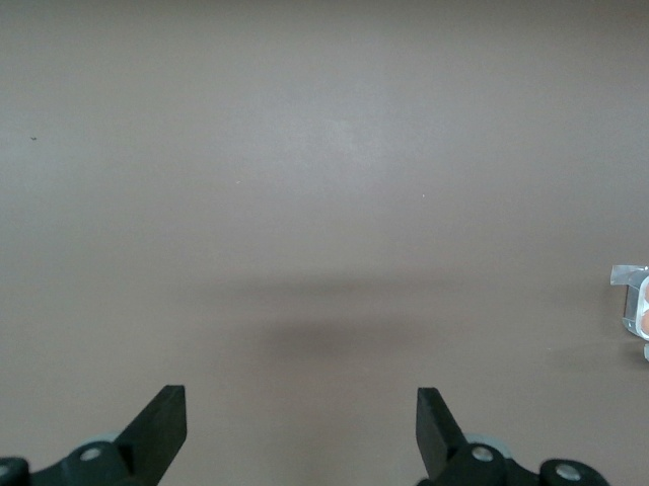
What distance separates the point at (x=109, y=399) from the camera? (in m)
It's about 0.638 m away.
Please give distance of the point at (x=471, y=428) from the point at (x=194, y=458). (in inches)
Around 18.0 in, point to point.
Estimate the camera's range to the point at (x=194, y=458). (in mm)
Somewhere near 648 mm.
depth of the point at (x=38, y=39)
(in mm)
The point at (x=38, y=39) sits about 566 mm away.
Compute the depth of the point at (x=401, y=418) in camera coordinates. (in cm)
62.7 cm.
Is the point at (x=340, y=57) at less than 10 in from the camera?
No
